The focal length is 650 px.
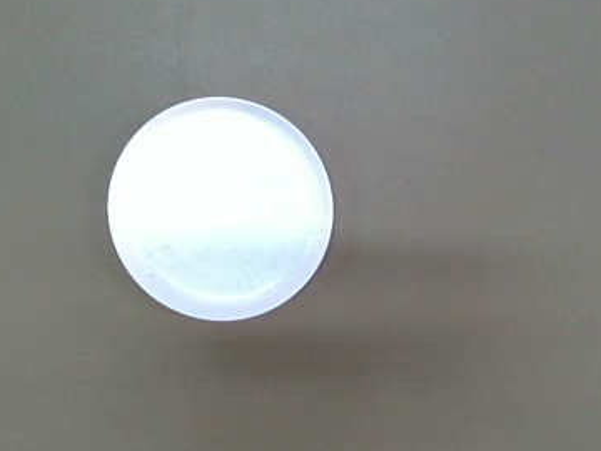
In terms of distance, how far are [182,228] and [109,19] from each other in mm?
180

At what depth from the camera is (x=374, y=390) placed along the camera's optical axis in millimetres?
573

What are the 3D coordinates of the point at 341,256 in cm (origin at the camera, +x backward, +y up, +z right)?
(-55.6, -2.7, 3.5)

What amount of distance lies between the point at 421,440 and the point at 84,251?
34.3 cm

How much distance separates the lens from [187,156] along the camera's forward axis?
0.536 metres

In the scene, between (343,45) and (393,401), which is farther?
(393,401)

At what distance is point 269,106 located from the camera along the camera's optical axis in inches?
21.16

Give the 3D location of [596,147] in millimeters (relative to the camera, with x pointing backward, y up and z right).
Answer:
(-545, 65, 249)

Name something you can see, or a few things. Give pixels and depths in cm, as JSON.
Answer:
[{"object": "white plate", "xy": [221, 207], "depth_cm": 54.5}]

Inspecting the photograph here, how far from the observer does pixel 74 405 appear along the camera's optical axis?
0.574 m

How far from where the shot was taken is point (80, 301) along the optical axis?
560mm

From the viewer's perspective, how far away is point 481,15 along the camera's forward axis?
1.734ft

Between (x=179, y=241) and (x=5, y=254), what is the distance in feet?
0.500

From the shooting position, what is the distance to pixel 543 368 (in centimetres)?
57.2

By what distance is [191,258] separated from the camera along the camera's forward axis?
550 millimetres

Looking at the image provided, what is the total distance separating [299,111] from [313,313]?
0.568 ft

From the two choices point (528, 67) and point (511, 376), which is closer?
point (528, 67)
